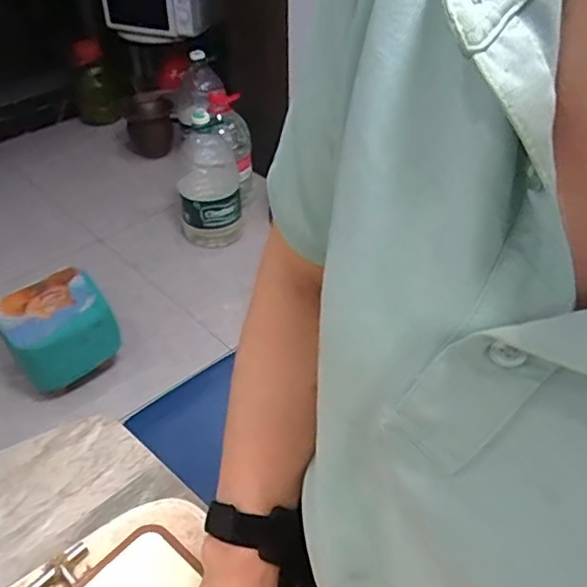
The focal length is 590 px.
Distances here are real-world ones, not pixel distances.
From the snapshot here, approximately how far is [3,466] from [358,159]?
1.764 ft

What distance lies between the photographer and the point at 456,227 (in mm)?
199

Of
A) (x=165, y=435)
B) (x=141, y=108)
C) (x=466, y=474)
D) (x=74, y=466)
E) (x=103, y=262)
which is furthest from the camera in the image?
(x=141, y=108)

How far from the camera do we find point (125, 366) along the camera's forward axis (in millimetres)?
1596

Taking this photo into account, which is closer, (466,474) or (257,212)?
(466,474)

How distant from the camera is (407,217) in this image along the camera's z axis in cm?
21.3

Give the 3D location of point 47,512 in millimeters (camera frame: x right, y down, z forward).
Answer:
(-241, 215, 557)

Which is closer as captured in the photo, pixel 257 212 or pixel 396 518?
pixel 396 518

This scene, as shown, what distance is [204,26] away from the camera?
234.3cm

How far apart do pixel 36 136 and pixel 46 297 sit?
1.16m

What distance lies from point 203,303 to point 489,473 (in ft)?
5.37

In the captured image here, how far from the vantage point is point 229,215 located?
1889 mm

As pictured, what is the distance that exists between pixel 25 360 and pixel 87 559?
95.5 centimetres

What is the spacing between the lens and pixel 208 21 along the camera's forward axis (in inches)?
92.23

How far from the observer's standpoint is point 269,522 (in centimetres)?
37.9

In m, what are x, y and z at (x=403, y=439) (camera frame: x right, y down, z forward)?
(0.039, 0.052, 0.209)

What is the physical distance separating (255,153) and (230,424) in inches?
72.00

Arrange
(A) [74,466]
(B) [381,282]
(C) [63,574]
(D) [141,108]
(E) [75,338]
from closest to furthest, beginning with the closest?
(B) [381,282]
(C) [63,574]
(A) [74,466]
(E) [75,338]
(D) [141,108]

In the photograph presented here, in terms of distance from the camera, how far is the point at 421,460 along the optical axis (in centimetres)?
20.6

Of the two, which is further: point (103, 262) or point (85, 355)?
point (103, 262)

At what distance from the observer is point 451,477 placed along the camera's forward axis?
19.8 cm

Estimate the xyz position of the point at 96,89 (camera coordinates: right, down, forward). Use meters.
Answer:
(-0.790, -0.815, 2.376)

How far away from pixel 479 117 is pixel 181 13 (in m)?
2.34
